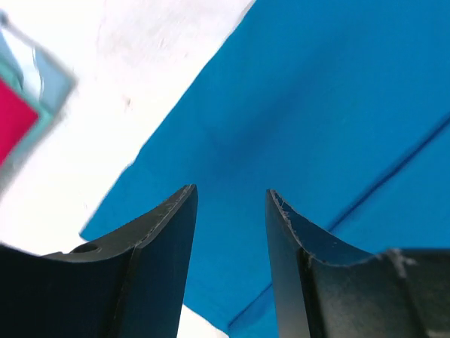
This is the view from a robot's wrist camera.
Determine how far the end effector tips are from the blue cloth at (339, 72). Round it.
0.18 meters
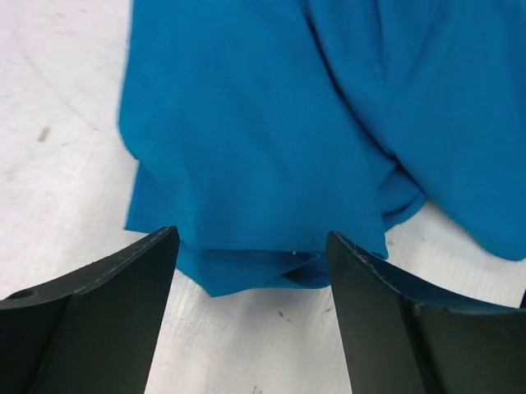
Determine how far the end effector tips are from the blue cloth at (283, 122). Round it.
0.08 meters
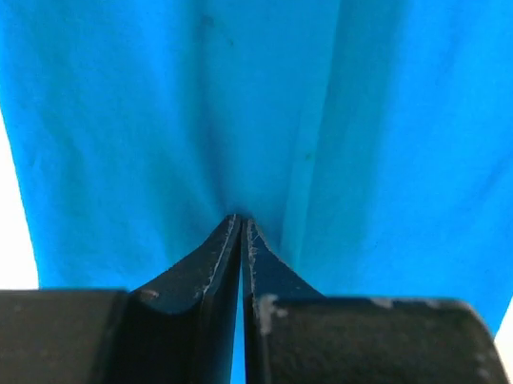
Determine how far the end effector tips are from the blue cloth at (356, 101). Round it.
0.06 meters
